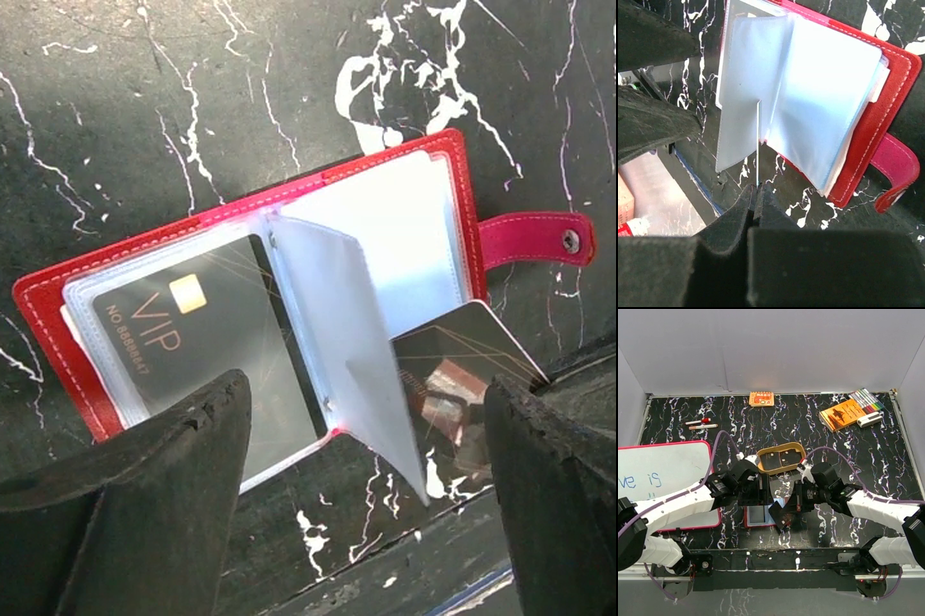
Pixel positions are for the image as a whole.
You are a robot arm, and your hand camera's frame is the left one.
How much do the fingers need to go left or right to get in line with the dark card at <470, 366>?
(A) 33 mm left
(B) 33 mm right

B

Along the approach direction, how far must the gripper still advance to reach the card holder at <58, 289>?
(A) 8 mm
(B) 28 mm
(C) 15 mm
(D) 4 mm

B

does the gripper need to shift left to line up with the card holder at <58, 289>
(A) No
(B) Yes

B

